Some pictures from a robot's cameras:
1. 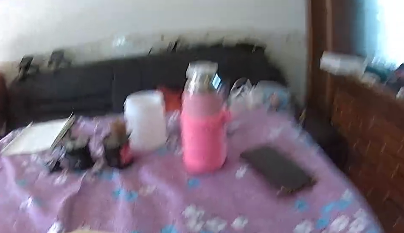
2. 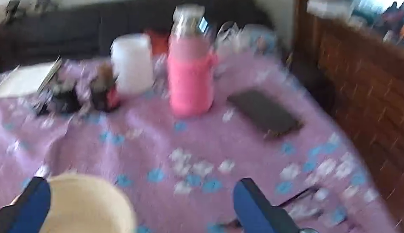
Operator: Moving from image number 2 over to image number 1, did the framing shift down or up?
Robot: up
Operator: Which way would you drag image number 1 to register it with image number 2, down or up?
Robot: up
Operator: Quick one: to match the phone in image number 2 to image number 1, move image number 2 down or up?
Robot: down
